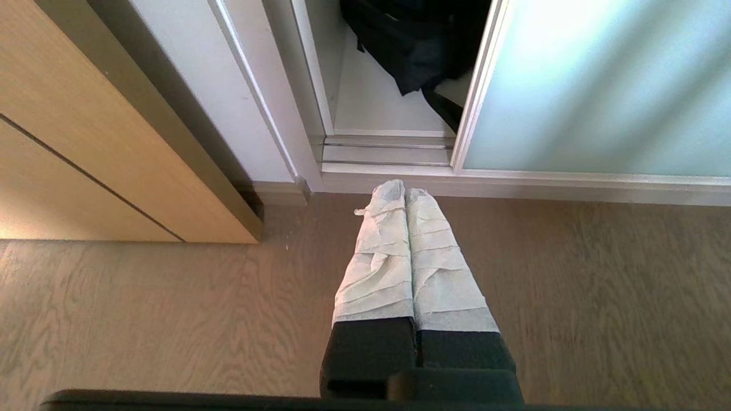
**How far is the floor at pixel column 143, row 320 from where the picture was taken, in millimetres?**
696 mm, roughly.

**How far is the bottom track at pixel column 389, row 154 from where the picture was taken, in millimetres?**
733 mm, roughly.

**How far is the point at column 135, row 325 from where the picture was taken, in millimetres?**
694 mm, roughly.

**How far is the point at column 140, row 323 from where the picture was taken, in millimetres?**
694 mm, roughly.

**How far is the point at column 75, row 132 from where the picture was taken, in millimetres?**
437 mm, roughly.

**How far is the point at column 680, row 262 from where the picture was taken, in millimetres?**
710 mm, roughly.

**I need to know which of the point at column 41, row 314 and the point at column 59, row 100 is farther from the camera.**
The point at column 41, row 314, I'd say.

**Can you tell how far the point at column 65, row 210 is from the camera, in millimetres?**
654 mm.

